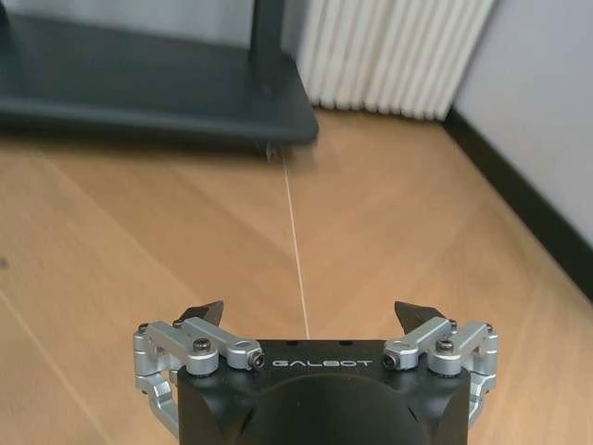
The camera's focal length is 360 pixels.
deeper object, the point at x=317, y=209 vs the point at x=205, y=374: The point at x=317, y=209
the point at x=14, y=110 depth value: 49.2 cm
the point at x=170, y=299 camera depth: 40.6 cm
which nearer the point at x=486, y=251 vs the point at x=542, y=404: The point at x=542, y=404
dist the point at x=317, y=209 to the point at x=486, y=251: 27.8 cm
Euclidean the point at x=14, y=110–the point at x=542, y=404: 74.8 cm
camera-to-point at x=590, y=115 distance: 55.3 cm
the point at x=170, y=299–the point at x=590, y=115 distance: 66.5 cm
